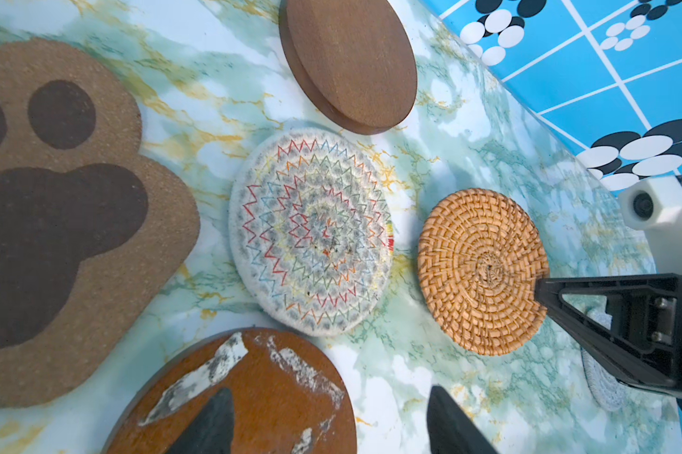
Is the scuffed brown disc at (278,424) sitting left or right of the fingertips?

It's left for the scuffed brown disc at (278,424).

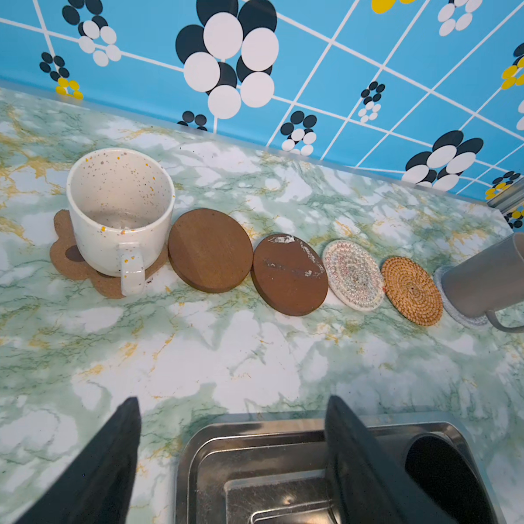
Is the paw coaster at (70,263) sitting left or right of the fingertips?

It's left for the paw coaster at (70,263).

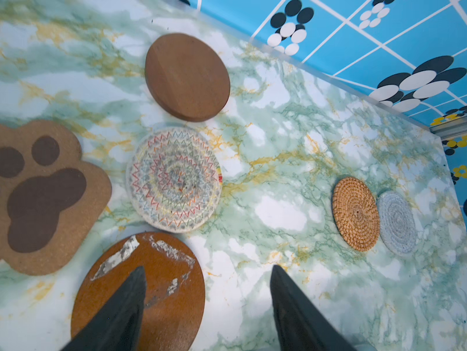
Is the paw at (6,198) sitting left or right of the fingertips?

It's left for the paw at (6,198).

